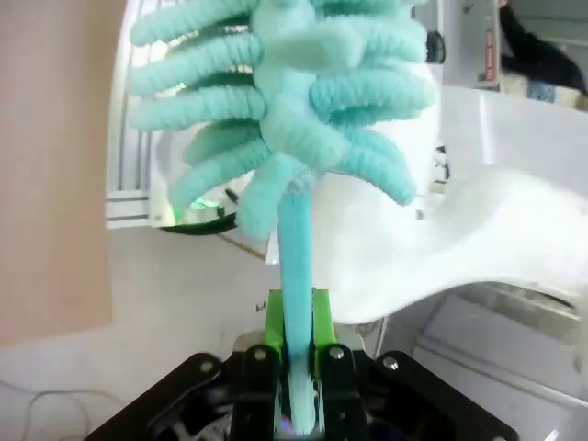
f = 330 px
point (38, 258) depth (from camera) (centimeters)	28
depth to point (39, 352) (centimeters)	99
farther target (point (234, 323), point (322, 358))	point (234, 323)
